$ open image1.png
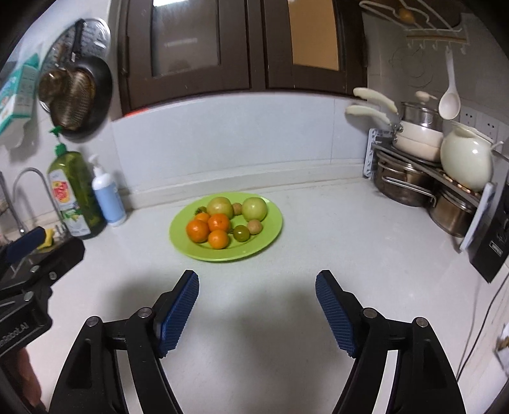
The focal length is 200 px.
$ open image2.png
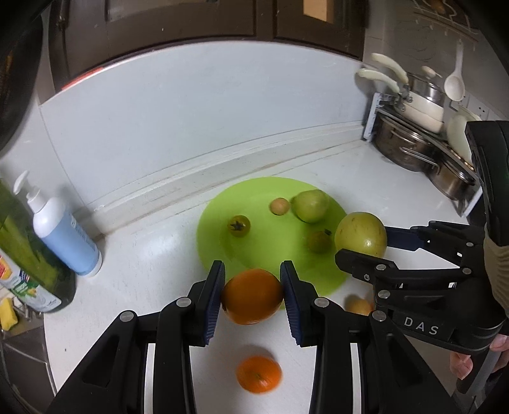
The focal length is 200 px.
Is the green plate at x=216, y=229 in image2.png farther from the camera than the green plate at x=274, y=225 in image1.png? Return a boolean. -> False
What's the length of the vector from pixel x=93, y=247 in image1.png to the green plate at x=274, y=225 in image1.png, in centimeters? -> 42.4 cm.
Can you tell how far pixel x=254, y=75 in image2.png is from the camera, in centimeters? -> 25.8 cm.
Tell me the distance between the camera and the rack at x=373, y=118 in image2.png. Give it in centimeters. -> 43.8 cm.
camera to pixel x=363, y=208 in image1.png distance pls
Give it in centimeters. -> 42.4 cm.
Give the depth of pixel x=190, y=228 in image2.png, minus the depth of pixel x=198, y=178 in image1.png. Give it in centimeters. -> -21.5 cm.
